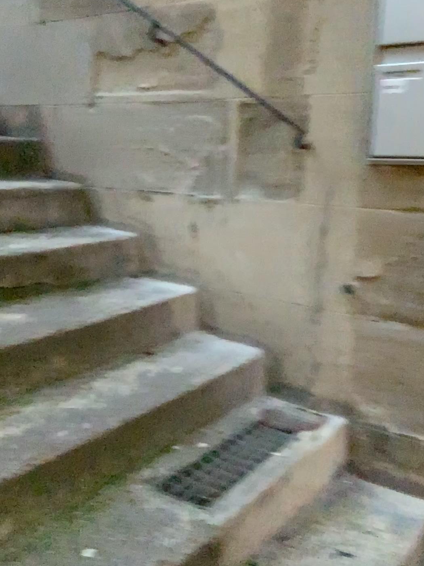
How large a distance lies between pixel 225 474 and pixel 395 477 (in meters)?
0.59

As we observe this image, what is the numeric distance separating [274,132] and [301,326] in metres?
0.62

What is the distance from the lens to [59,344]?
1872 millimetres

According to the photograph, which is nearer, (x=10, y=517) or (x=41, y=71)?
(x=10, y=517)

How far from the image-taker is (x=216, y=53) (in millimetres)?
2134

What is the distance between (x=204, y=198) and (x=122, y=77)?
0.58 m

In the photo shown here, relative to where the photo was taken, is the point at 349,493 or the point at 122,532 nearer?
the point at 122,532

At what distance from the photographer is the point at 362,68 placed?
5.98 feet

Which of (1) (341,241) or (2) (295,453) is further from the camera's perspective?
(1) (341,241)

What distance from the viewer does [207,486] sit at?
5.21 feet

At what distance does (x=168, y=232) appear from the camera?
236cm

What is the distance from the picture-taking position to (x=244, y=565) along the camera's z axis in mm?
1510

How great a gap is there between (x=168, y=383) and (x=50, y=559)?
635mm

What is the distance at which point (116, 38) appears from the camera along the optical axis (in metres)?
2.40

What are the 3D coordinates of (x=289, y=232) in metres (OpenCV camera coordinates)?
(0.25, -0.16, 2.04)

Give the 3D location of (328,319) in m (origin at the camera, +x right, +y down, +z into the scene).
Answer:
(0.36, 0.11, 2.00)

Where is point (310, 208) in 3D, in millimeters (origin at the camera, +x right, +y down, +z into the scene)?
(304, -231, 1983)

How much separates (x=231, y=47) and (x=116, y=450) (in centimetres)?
131

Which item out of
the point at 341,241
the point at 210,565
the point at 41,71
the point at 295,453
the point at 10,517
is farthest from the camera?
the point at 41,71

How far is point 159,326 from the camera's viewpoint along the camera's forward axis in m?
2.10

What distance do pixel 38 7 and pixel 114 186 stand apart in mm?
850

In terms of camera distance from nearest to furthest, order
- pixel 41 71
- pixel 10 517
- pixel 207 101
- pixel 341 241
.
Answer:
pixel 10 517, pixel 341 241, pixel 207 101, pixel 41 71

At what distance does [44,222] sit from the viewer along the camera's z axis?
94.4 inches
